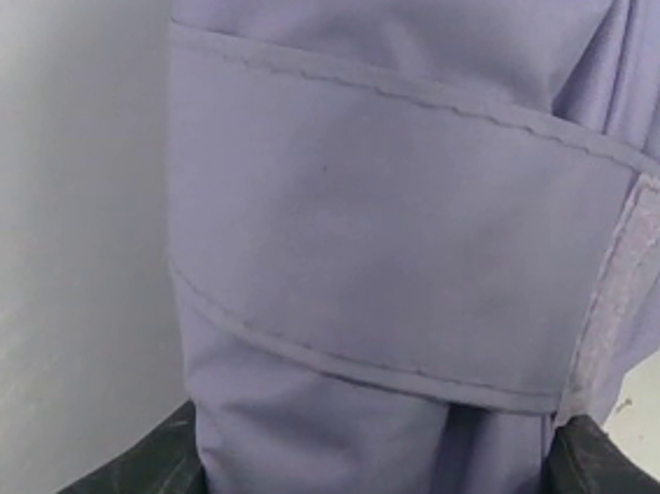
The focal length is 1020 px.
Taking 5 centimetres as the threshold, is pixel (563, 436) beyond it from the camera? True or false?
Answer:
true
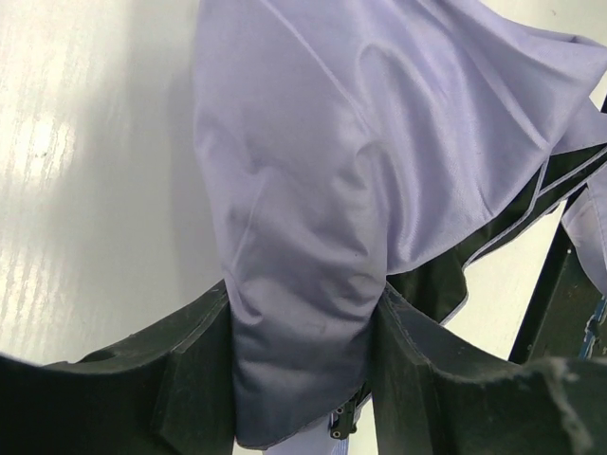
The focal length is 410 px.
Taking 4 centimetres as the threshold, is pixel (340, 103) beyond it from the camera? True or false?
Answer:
true
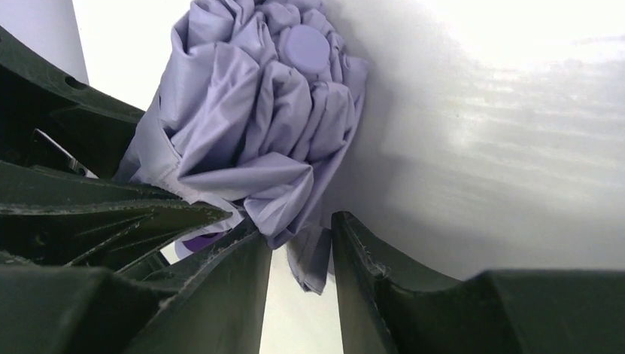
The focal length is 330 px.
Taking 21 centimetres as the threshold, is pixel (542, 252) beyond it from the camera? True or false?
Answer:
false
